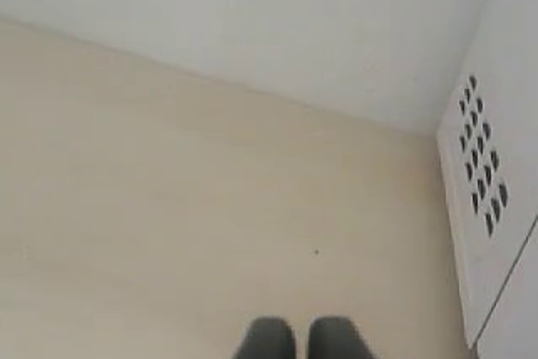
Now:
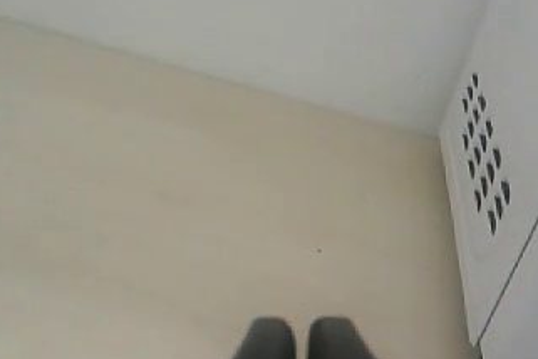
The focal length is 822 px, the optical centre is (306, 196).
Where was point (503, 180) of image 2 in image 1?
[500, 182]
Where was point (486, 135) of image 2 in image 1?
[484, 137]
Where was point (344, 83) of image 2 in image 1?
[342, 84]
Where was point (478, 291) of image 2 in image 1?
[475, 293]
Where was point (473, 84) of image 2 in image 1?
[470, 86]
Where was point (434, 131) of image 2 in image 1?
[432, 133]
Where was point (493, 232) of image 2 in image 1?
[490, 234]
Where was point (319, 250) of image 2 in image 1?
[316, 252]
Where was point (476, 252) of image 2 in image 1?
[474, 254]
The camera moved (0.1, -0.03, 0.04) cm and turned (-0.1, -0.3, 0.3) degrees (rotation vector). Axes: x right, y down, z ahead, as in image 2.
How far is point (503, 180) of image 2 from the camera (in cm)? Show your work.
Same point in image 1: (500, 182)
Lens distortion: small
Corrected for the turn = (500, 182) rotated by (0.1, 0.3, -0.3) degrees = (504, 180)
Shift in x = 504 - 503 = 1 px, too small to triangulate
Estimated depth ≈ 45.9 cm
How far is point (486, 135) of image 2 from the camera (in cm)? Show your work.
Same point in image 1: (484, 137)
Lens distortion: small
Corrected for the turn = (484, 137) rotated by (0.1, 0.3, -0.3) degrees = (488, 135)
Shift in x = 488 - 486 = 2 px, too small to triangulate
Estimated depth ≈ 51.5 cm
